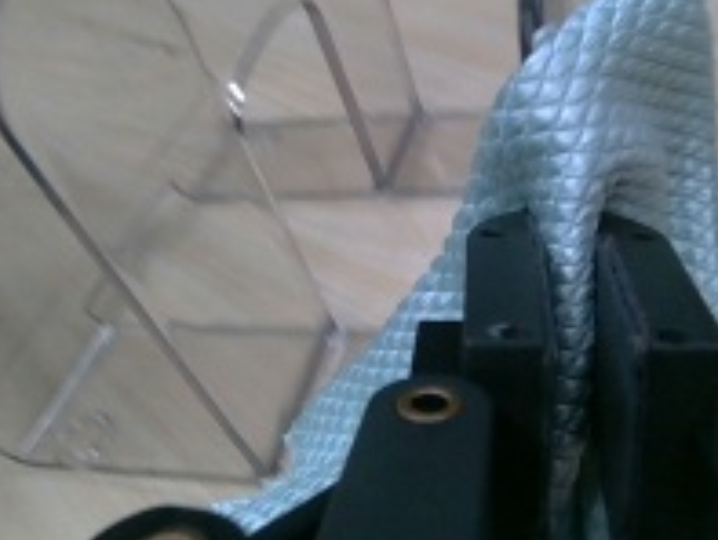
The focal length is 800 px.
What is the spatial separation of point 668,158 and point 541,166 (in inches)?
0.88

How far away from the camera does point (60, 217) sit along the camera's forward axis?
0.31 metres

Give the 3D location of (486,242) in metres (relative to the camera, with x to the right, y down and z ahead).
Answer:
(0.015, -0.003, 0.091)

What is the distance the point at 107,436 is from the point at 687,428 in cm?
18.9

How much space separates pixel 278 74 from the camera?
0.33 metres

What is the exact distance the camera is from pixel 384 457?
0.06 metres

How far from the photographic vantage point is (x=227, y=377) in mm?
229

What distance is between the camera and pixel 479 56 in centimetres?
30.0

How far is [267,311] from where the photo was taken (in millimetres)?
241

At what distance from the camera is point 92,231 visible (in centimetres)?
29.6

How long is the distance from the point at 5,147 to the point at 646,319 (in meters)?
0.34

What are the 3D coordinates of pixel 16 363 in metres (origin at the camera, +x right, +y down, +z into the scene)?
(-0.102, 0.027, 0.260)

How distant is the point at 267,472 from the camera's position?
0.20 metres

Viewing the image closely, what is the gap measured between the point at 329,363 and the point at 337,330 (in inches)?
0.42

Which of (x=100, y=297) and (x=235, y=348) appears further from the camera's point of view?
(x=100, y=297)

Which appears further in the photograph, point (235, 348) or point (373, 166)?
point (373, 166)

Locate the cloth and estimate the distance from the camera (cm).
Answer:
(621, 93), 9.2 cm

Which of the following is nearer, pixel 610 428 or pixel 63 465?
pixel 610 428
